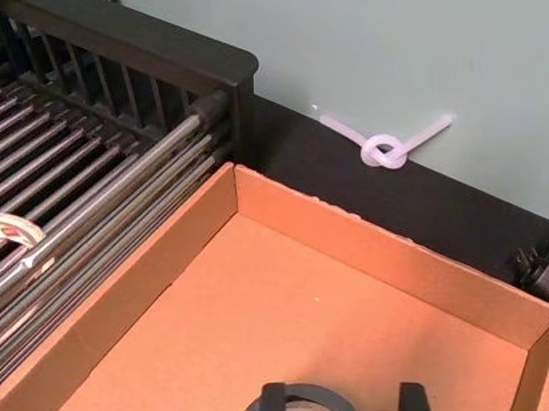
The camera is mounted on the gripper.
The spot at pixel (x=185, y=106) vs the spot at pixel (x=390, y=402): is the first one nearer the camera? (yes/no)
Answer:
no
Depth to the spot at pixel (x=28, y=298), please. Answer in a sentence.
Answer:
From where the picture was taken, the spot at pixel (x=28, y=298) is about 21.7 centimetres away.
distance camera the spot at pixel (x=408, y=128)
Answer in a sentence.
Answer:
The spot at pixel (x=408, y=128) lies at roughly 34.8 centimetres from the camera.
Find the depth of the spot at pixel (x=394, y=8). Answer in a sentence.
Answer:
Looking through the camera, the spot at pixel (x=394, y=8) is about 30.3 centimetres away.
